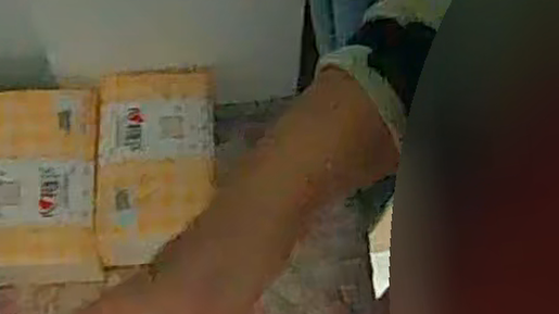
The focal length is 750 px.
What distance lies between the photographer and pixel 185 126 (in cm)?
66.4

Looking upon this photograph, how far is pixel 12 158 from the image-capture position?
63.5 cm

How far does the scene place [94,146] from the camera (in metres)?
0.65

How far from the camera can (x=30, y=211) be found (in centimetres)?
62.3

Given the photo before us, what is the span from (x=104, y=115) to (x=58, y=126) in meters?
0.04

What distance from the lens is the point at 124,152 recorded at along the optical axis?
649 mm

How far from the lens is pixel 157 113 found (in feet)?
2.19

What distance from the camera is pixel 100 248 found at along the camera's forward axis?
0.64m

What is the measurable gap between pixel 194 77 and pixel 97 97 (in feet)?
0.29

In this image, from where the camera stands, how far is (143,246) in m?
0.66

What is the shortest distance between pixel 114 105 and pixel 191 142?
7.7 cm

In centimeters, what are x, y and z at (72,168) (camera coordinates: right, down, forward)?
(-17.7, 1.0, 63.9)

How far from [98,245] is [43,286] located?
0.08 meters

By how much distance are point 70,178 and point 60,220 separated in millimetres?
36

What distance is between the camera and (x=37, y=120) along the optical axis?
0.65 m

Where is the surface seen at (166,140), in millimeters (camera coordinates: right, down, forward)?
(-99, -14, 657)

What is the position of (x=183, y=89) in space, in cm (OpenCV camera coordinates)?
(-8.7, -6.1, 68.4)

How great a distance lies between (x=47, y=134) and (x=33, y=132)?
1.2 cm
